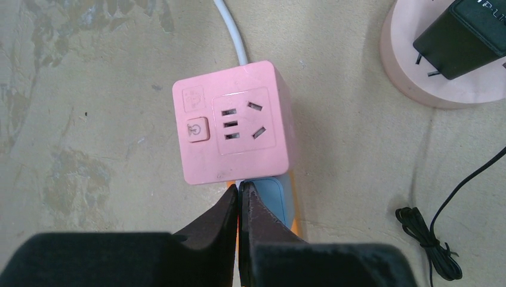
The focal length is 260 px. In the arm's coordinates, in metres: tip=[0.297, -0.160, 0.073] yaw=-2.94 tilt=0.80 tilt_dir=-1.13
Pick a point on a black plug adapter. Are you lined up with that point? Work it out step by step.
Black plug adapter: pixel (460, 43)
Spot straight below the gripper: (267, 168)
Offset right in the picture ≈ 0.112 m
Offset up in the picture ≈ 0.079 m
Picture right, in the arm's axes = (cos(yaw), sin(yaw)) = (cos(-2.94), sin(-2.94)) = (-0.980, -0.200)
Picture up, in the arm's axes = (-sin(yaw), cos(yaw)) = (0.200, -0.980)
Move = offset right · picture right + offset up · picture up = 0.112 · (-0.980, -0.200) + 0.079 · (0.200, -0.980) = (-0.094, -0.100) m
Goal = tip + move = (0.297, -0.160) + (-0.094, -0.100) = (0.203, -0.260) m
Distance to move = √((-0.094)² + (-0.100)²) = 0.137 m
Lined up (within 0.02 m)? 0.137 ≥ 0.02, so no
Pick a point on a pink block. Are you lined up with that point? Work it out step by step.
Pink block: pixel (236, 97)
Spot straight below the gripper: (267, 168)
Offset right in the picture ≈ 0.000 m
Offset up in the picture ≈ 0.050 m
Picture right, in the arm's axes = (cos(yaw), sin(yaw)) = (cos(-2.94), sin(-2.94)) = (-0.980, -0.200)
Picture up, in the arm's axes = (-sin(yaw), cos(yaw)) = (0.200, -0.980)
Move = offset right · picture right + offset up · picture up = 0.000 · (-0.980, -0.200) + 0.050 · (0.200, -0.980) = (0.010, -0.049) m
Goal = tip + move = (0.297, -0.160) + (0.010, -0.049) = (0.307, -0.209) m
Distance to move = √(0.010² + (-0.049)²) = 0.050 m
Lined up (within 0.02 m)? 0.050 ≥ 0.02, so no
